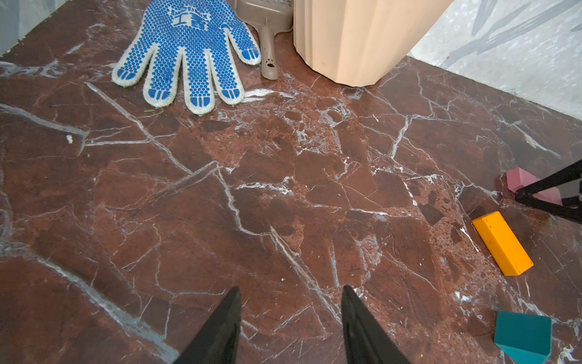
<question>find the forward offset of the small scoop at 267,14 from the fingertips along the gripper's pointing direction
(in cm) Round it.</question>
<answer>29 cm</answer>
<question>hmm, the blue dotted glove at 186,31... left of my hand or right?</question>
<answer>left</answer>
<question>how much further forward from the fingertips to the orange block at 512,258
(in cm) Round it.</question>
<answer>9 cm</answer>
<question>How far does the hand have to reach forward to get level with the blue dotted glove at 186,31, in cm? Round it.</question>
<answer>24 cm</answer>
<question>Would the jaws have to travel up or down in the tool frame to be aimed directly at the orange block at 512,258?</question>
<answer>down</answer>
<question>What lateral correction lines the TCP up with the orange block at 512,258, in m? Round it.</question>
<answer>0.24 m to the right</answer>
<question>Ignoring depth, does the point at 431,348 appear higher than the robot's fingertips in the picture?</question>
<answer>no</answer>
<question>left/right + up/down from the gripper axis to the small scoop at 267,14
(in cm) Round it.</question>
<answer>3 cm to the left, then 15 cm up</answer>
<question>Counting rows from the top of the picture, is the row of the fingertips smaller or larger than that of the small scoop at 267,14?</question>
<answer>larger</answer>
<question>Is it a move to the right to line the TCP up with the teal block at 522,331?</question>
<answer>yes</answer>
